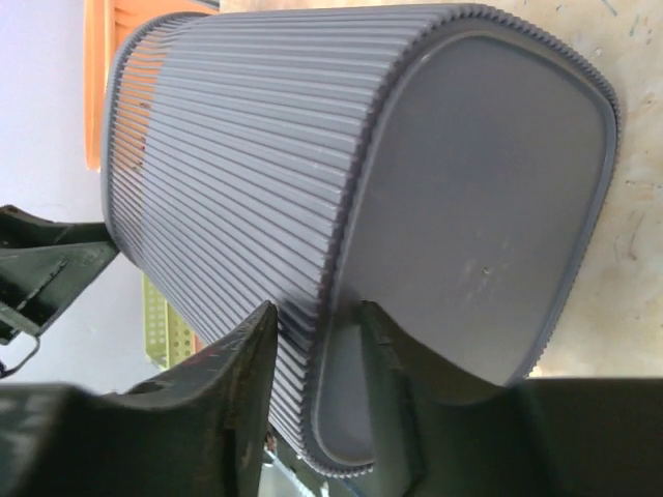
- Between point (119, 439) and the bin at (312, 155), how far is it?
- about 11.3 cm
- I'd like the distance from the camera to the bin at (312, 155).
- about 13.9 cm
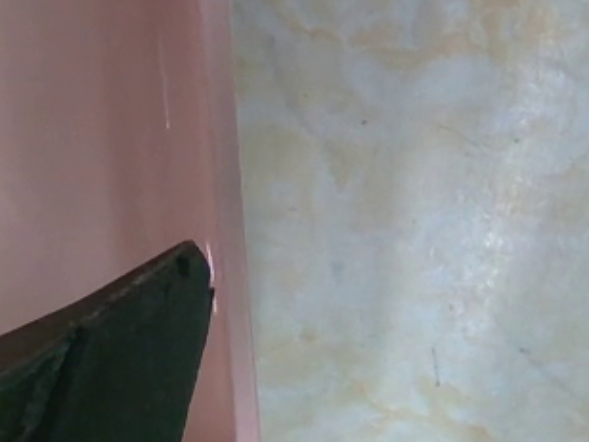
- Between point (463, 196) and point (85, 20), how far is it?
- about 15.4 cm
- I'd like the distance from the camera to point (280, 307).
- about 31.0 cm
